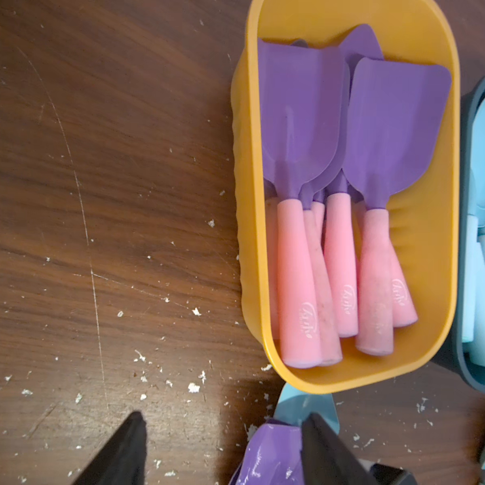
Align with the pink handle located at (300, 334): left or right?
Right.
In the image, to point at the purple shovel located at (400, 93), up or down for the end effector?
Up.
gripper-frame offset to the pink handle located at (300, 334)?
Right 5.2 cm, then down 3.7 cm, then forward 7.5 cm.
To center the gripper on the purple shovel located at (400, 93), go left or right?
Right.
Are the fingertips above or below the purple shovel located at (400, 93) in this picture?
Below.
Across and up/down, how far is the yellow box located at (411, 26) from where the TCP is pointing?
Right 13.8 cm, then up 13.7 cm.
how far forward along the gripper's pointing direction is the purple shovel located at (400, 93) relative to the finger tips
Approximately 17.5 cm.
